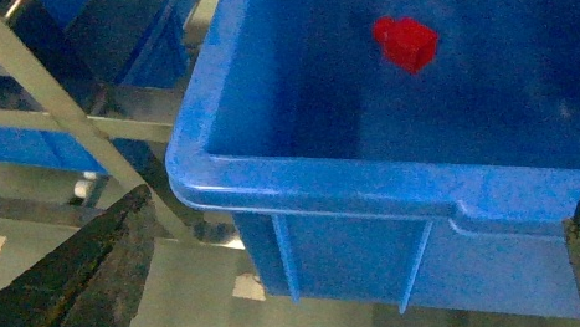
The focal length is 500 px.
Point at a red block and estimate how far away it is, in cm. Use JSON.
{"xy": [406, 42], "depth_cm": 45.0}
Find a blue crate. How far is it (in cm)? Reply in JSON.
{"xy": [407, 194], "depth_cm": 18.6}
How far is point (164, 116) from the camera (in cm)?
45.1
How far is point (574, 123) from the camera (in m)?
0.426
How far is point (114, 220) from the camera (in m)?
0.084
